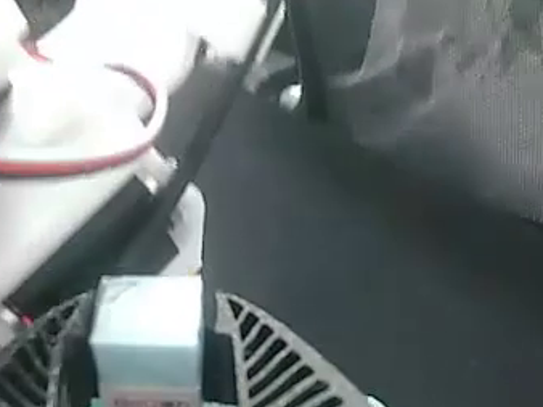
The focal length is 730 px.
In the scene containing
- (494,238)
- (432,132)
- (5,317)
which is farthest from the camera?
(432,132)

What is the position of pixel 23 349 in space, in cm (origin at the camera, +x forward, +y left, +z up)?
(11.1, 3.9, -2.3)

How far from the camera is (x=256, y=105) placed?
2.189 ft

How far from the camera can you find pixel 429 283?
47.1cm

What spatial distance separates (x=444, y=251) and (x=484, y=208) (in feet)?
0.237

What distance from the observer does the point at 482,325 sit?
0.443 meters

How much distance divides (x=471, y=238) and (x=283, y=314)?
162mm

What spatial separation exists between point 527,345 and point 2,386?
1.259 ft

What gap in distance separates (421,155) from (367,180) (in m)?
0.172

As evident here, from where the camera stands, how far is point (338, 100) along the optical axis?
0.809 m

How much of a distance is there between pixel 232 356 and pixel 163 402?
17 mm

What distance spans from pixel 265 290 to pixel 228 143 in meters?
0.188

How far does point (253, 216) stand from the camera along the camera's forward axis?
0.519m

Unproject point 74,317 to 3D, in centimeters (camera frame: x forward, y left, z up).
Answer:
(12.1, 3.3, -1.9)

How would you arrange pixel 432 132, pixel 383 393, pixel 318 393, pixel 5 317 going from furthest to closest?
pixel 432 132 > pixel 383 393 > pixel 5 317 > pixel 318 393

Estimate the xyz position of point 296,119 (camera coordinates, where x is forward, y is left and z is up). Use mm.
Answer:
(651, -22, 74)

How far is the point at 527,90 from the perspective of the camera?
23.46 inches

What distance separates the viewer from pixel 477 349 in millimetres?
425

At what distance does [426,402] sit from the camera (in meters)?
0.388

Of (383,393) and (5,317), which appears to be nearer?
(5,317)

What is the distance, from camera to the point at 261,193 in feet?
1.786

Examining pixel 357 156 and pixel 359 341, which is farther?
pixel 357 156
